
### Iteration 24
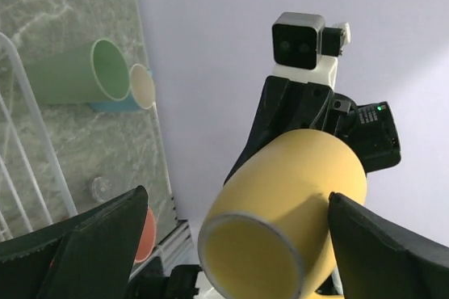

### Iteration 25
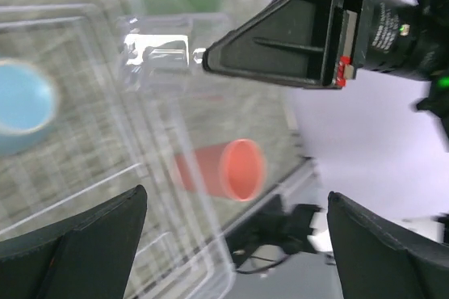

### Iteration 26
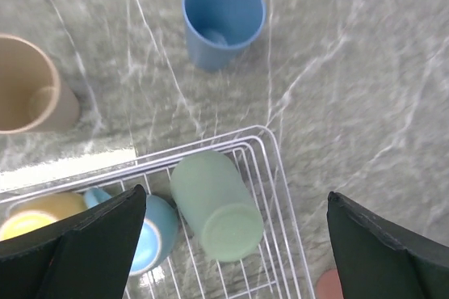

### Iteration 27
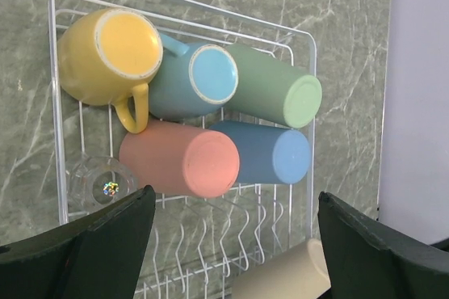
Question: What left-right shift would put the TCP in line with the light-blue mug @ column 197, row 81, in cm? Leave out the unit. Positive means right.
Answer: -4.4

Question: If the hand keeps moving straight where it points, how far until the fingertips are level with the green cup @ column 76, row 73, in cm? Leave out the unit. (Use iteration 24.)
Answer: 26.9

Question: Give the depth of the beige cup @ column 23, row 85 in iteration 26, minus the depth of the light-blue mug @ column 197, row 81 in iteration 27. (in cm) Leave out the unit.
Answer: 6.0

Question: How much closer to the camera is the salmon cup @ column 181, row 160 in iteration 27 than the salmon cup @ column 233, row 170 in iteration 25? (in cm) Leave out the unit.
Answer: 22.8

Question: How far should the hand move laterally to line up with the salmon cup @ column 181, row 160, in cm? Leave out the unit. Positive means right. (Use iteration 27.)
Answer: -5.2

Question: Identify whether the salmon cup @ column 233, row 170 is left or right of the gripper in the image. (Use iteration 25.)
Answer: left

